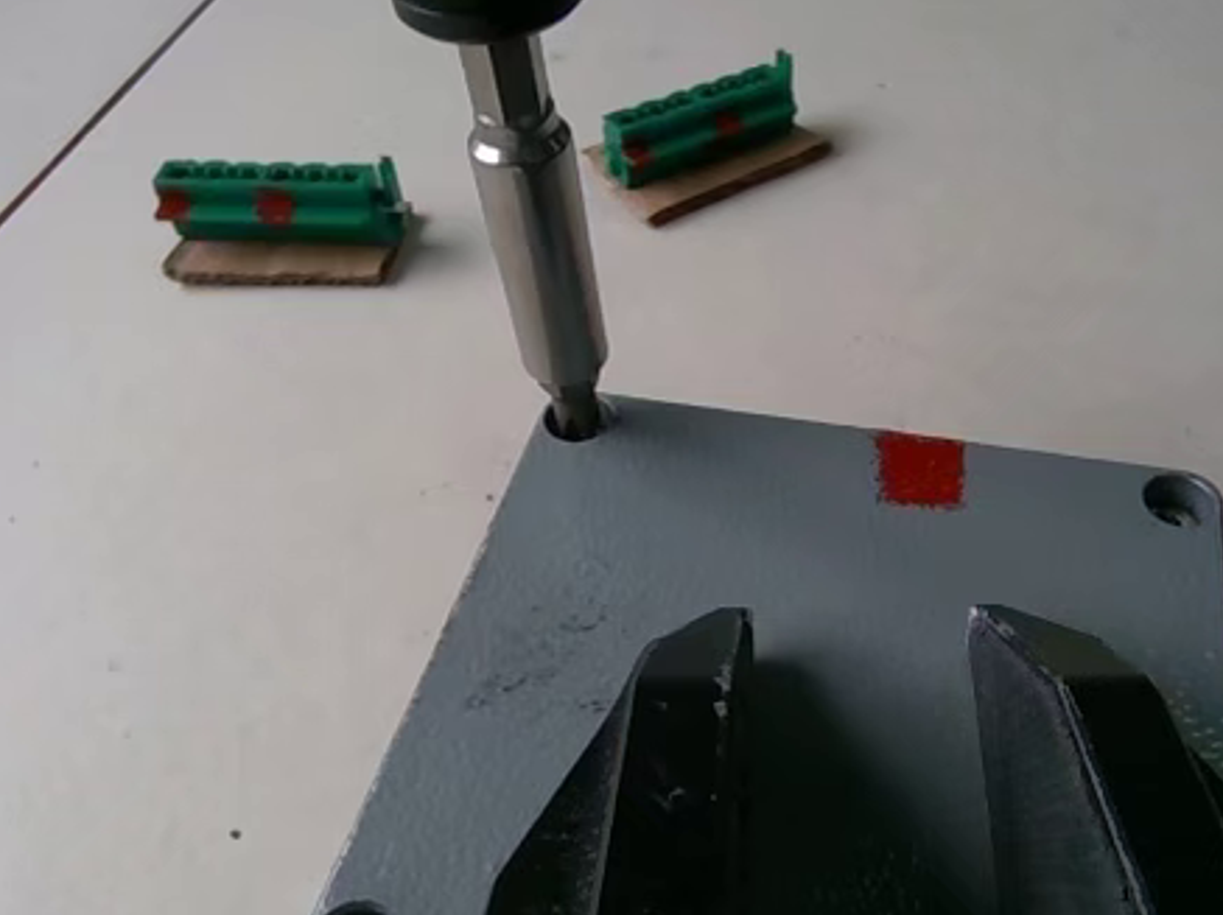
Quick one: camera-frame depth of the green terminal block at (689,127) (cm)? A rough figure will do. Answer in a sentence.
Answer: The camera is separated from the green terminal block at (689,127) by 24 cm.
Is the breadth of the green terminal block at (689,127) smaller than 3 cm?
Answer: Yep.
